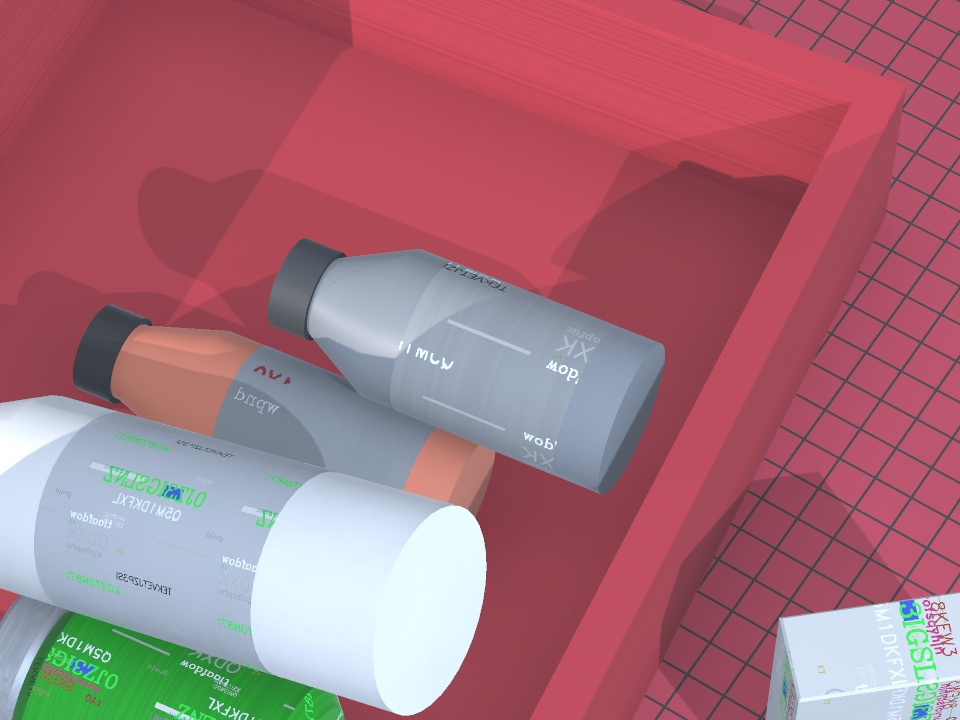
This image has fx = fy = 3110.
**Question:** Camera-to-bottle @ [272, 406] range? Round it. Answer in a sentence.
**Answer:** The bottle @ [272, 406] appears at a camera distance of 99 cm.

**Question:** distance camera point [424, 647]
Round it. Answer in a sentence.
**Answer:** In this image, the depth of point [424, 647] is roughly 86 cm.

**Question:** How far is the bottle @ [272, 406] from point [702, 289]? Round it. Answer in a sentence.
**Answer:** The distance from the bottle @ [272, 406] to point [702, 289] is 16 cm.

